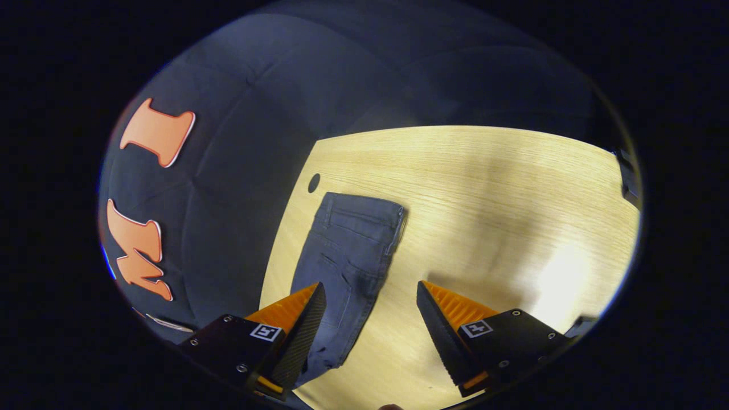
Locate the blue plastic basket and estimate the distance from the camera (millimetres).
No blue plastic basket in view.
